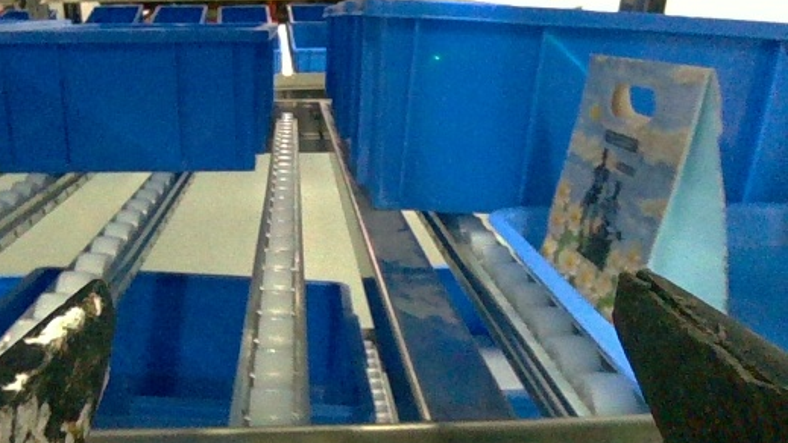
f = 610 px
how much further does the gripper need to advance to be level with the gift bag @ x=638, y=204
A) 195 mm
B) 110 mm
A) 195 mm
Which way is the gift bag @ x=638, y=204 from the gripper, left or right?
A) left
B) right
B) right
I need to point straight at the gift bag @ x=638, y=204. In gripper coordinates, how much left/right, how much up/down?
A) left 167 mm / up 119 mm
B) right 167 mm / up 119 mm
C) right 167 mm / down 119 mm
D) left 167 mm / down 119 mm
C) right 167 mm / down 119 mm
